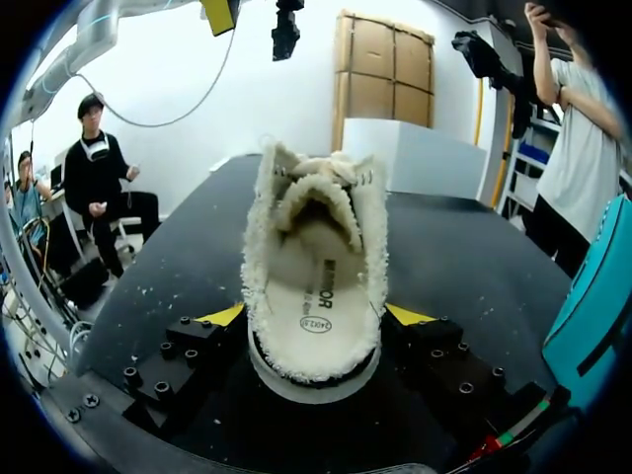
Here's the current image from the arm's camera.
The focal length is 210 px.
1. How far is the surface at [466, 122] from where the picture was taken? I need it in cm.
roughly 138.7 centimetres
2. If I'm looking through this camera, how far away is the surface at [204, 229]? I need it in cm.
roughly 22.9 centimetres
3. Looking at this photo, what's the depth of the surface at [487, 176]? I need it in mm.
roughly 1460 millimetres
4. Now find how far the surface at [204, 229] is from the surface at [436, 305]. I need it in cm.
roughly 25.8 centimetres
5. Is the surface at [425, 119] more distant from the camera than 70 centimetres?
yep
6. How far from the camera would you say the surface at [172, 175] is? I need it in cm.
roughly 141.9 centimetres
